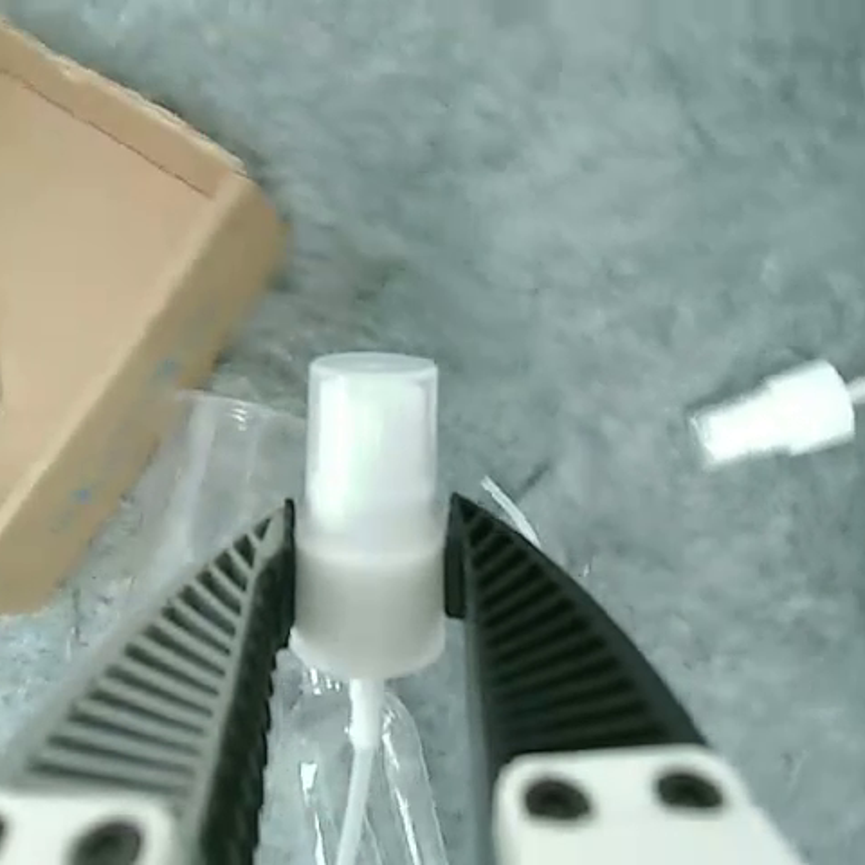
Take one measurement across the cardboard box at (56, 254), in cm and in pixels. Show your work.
True span ≈ 19.6 cm
Edge pixels: (56, 54), (56, 588)
Span in pixels = 588 - 54 = 534 px
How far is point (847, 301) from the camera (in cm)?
27.6
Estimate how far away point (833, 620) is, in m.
0.260
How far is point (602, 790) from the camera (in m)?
0.075
